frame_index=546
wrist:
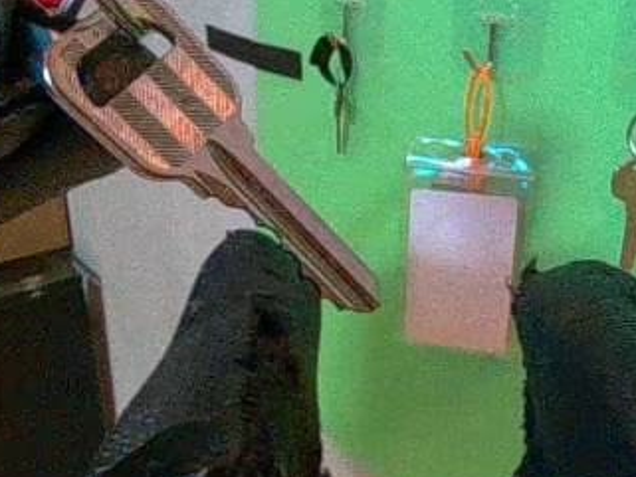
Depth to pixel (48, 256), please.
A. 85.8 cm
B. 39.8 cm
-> A.
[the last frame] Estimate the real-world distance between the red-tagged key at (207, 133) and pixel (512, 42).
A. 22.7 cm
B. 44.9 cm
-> A.
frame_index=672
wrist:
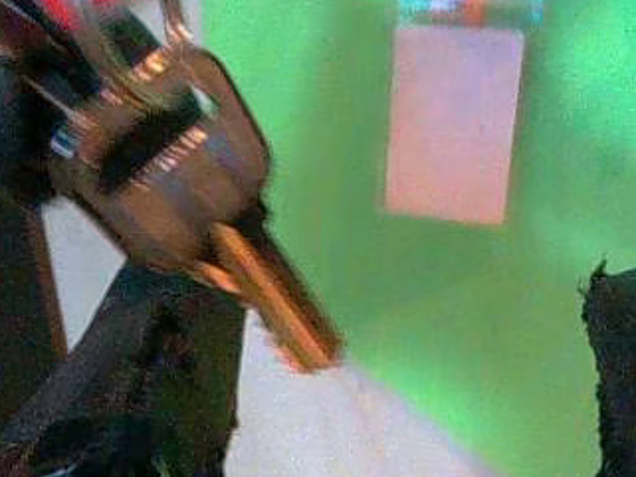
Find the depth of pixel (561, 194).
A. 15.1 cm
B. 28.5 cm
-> B.
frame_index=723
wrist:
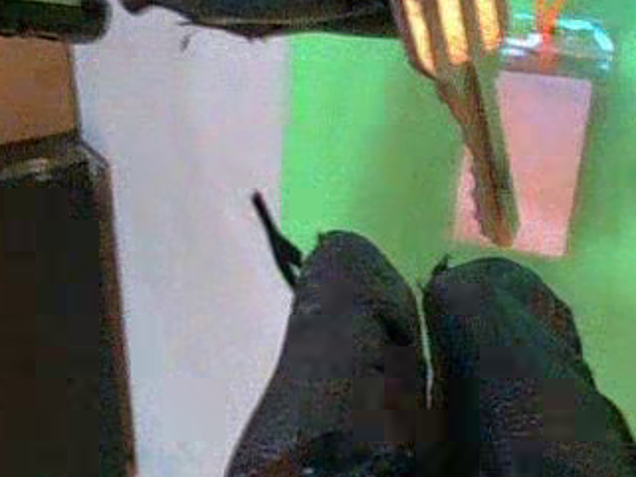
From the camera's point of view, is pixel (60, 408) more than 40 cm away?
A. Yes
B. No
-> A.
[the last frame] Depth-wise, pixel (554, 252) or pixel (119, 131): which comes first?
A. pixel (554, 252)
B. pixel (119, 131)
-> A.
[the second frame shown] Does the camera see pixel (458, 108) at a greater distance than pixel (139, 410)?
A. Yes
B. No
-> A.
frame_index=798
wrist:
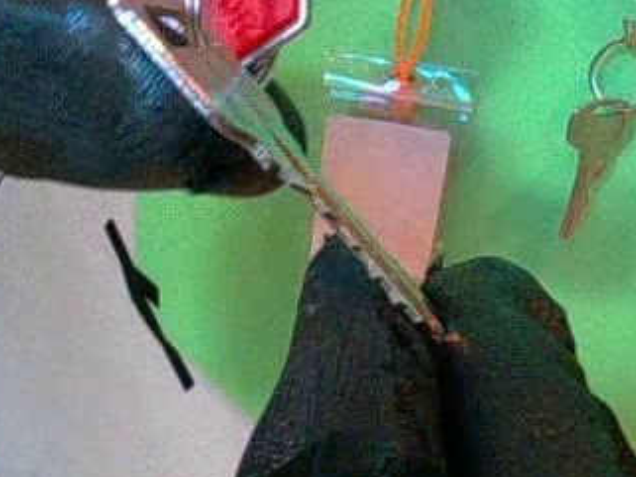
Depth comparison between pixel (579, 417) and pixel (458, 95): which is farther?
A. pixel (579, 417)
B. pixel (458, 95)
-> B.
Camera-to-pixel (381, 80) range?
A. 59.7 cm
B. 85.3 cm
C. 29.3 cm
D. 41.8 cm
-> C.
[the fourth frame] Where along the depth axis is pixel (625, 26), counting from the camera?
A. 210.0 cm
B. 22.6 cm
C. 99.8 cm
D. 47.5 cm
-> B.
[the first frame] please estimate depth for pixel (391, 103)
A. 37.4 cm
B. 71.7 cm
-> A.
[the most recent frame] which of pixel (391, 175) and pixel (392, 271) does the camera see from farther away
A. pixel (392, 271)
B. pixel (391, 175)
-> B.
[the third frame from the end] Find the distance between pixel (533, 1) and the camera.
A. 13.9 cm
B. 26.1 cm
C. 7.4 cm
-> B.
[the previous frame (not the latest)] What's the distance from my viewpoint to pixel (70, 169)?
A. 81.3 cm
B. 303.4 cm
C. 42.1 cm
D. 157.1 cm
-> A.
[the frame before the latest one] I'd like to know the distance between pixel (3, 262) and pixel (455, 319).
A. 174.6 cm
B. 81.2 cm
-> B.
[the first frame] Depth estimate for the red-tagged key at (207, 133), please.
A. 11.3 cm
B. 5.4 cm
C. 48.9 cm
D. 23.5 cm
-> A.
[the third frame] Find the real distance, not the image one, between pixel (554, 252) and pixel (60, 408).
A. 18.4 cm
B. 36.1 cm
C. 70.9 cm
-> C.
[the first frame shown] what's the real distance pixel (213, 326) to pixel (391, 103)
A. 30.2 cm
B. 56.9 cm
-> A.
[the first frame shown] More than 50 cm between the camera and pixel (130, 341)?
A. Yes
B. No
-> A.
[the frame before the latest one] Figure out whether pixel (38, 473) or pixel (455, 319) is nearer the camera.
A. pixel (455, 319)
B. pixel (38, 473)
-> A.
